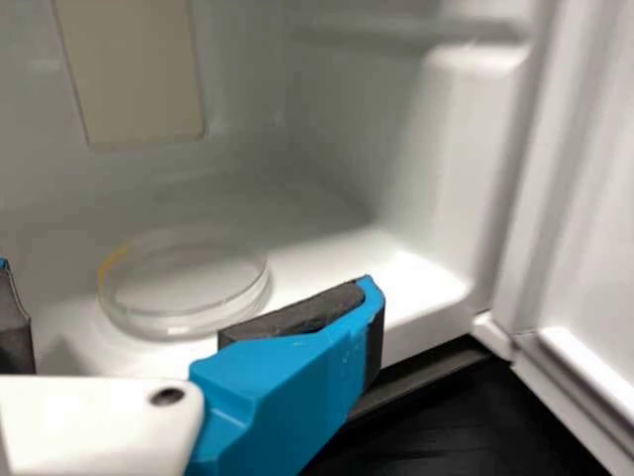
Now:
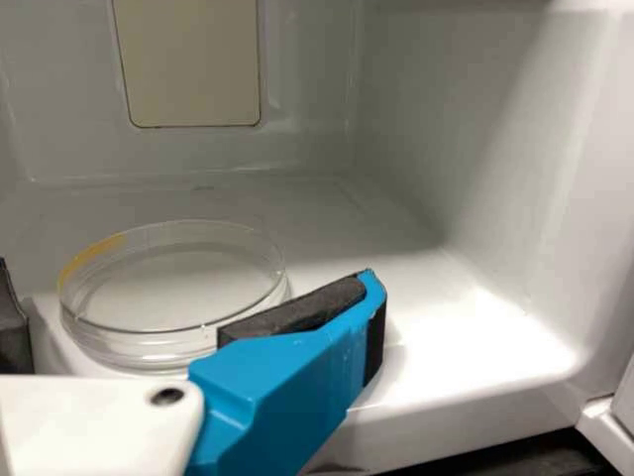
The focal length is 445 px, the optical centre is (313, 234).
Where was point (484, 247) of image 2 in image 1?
[401, 221]
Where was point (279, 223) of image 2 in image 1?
[241, 219]
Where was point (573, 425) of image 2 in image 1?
[468, 333]
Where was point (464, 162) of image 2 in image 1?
[380, 160]
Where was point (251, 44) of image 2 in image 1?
[190, 66]
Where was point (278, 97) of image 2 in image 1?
[218, 110]
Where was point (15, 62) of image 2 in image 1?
out of view
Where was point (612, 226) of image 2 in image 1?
[476, 203]
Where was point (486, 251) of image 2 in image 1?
[402, 224]
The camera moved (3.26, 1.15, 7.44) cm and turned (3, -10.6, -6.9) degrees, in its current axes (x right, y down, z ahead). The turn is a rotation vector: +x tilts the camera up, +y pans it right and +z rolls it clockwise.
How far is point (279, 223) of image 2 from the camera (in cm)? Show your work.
In image 1: (241, 219)
Lens distortion: small
Corrected for the turn = (241, 219) rotated by (-3, 10.6, 6.9) degrees = (325, 239)
Parallax in x = 325 - 279 = 46 px
Pixels from centre = 325 - 313 = 12 px
Depth = (focal length × move right - pixels from centre × move ahead) / parallax = (445 × 3.26 - 12 × 7.44) / 46 = (1450.7 - 89.28) / 46 = 1361.42 / 46 = 29.6 cm
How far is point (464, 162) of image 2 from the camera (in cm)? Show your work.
In image 1: (380, 160)
Lens distortion: small
Corrected for the turn = (380, 160) rotated by (-3, 10.6, 6.9) degrees = (474, 195)
Parallax in y = 195 - 162 = 33 px
Pixels from centre = 195 - 234 = -39 px
Depth = (focal length × move down - pixels from centre × move ahead) / parallax = (445 × 1.15 - (-39) × 7.44) / 33 = (511.75 - (-290.16)) / 33 = 801.91 / 33 = 24.3 cm
